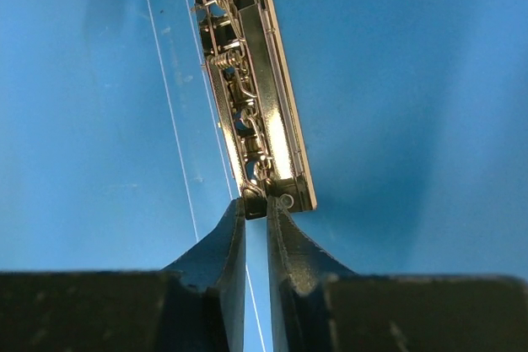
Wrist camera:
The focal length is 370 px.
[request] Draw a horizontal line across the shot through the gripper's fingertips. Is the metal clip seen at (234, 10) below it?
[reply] no
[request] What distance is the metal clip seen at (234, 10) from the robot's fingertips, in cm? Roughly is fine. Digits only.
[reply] 8
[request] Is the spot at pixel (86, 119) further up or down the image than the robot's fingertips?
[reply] up
